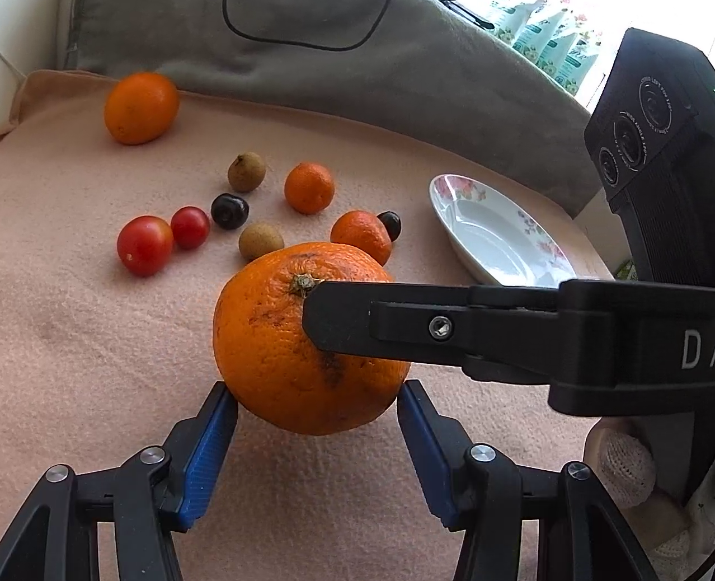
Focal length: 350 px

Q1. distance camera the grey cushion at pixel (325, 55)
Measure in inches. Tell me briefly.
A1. 11.5 in, roughly.

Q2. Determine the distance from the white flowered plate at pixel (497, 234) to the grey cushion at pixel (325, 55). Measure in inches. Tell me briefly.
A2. 10.0 in

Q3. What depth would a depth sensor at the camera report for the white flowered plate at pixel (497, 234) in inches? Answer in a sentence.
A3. I'd estimate 13.2 in.

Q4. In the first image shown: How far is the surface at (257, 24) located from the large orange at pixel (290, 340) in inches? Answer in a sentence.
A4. They're about 12.8 in apart.

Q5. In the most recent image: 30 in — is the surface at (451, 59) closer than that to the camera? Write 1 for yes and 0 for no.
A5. 1

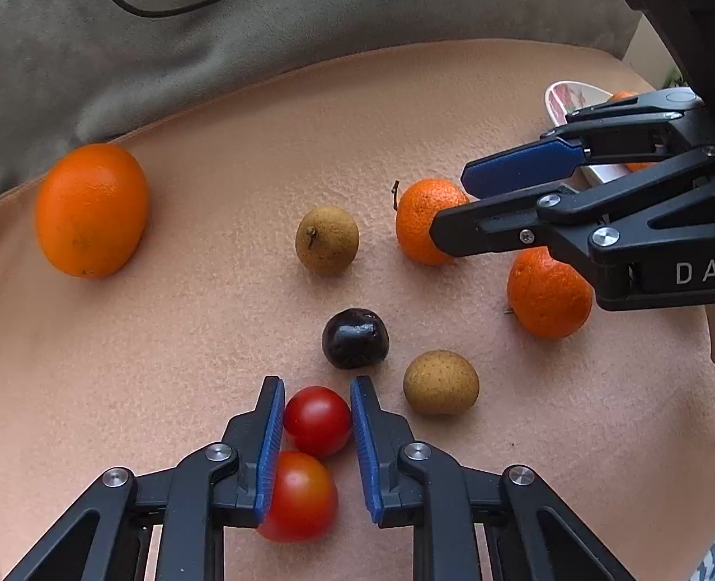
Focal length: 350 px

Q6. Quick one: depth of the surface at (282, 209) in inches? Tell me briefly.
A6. Roughly 6.5 in from the viewpoint.

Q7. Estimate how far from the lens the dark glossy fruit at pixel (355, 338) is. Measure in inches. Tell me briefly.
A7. Maybe 4.7 in.

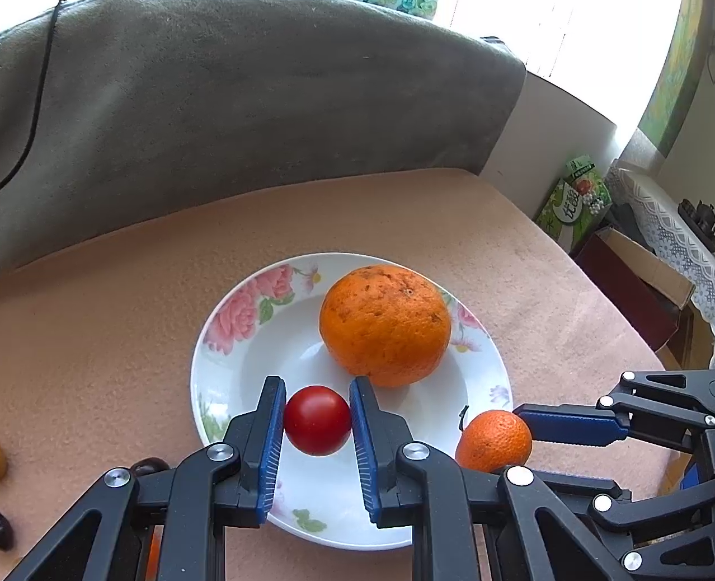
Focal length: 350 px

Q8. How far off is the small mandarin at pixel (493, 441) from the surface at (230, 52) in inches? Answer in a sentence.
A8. That's roughly 10.1 in.

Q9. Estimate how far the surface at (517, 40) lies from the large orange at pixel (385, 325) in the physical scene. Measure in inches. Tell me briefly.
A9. Around 72.7 in.

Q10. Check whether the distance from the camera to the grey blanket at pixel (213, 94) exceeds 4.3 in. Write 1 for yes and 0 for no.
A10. 1

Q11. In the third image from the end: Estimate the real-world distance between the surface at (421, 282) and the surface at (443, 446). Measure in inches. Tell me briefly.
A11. approx 6.6 in

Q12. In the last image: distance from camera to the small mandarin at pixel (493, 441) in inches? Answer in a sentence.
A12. It's roughly 4.8 in from the lens.

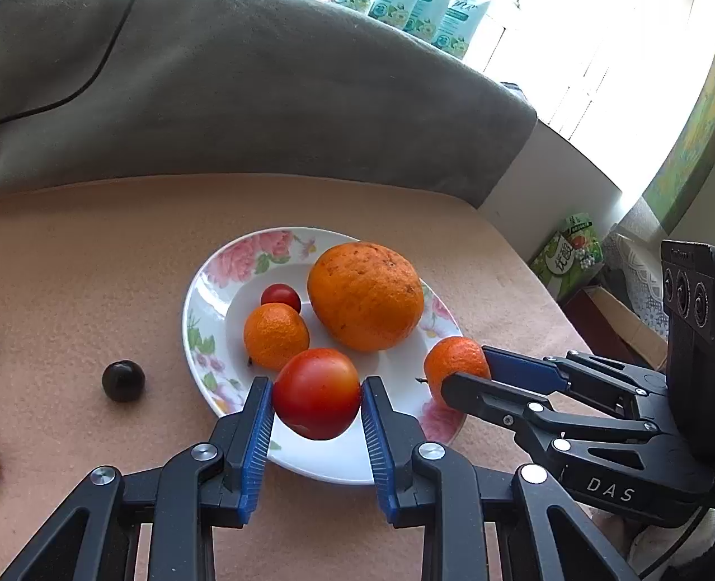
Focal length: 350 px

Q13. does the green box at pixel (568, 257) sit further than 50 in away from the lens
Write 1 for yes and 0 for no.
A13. 0

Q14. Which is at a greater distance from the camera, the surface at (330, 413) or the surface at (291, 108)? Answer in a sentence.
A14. I think the surface at (291, 108).

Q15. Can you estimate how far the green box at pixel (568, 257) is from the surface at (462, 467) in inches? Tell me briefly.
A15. Roughly 30.5 in in a straight line.

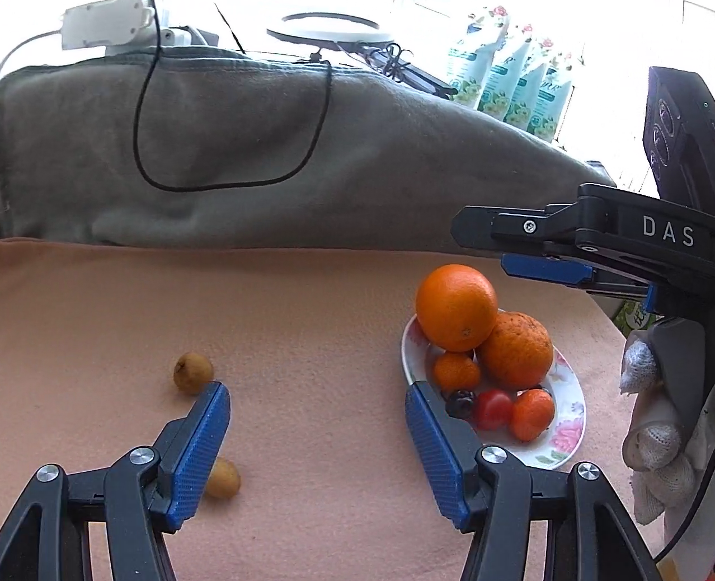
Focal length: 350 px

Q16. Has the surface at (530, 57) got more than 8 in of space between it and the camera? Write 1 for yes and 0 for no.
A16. 1

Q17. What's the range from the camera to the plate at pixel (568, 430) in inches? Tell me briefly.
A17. Depth: 8.9 in.

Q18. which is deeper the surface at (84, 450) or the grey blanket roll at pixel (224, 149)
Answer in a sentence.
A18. The grey blanket roll at pixel (224, 149) is farther.

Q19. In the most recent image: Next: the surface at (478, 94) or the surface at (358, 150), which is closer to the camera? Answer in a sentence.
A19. That's the surface at (358, 150).

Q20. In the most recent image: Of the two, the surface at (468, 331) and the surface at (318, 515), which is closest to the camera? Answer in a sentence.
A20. The surface at (318, 515) is nearer the lens.

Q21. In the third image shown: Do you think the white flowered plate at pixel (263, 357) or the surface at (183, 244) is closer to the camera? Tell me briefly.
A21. the white flowered plate at pixel (263, 357)

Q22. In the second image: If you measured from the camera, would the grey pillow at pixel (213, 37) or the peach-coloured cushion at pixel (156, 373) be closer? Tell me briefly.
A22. The peach-coloured cushion, I think.

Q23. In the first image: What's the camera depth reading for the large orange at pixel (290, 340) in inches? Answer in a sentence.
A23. The camera is 3.8 in from the large orange at pixel (290, 340).

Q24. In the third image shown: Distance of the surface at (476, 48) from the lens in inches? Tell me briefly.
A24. 11.3 in or so.

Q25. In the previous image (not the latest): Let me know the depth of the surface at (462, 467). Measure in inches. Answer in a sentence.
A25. That's 2.9 in.

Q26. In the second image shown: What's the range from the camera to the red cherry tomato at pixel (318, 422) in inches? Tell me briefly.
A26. Estimated at 4.2 in.

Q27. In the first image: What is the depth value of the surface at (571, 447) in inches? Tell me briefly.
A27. Close to 7.5 in.

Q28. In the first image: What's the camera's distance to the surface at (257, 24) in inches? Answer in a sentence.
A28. I'd say 10.0 in.

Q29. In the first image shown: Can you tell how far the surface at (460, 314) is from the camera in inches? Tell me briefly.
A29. Around 2.7 in.

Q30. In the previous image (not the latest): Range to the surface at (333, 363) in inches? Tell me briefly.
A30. 4.5 in.

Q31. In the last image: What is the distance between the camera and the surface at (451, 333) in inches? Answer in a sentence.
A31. It's about 9.1 in away.

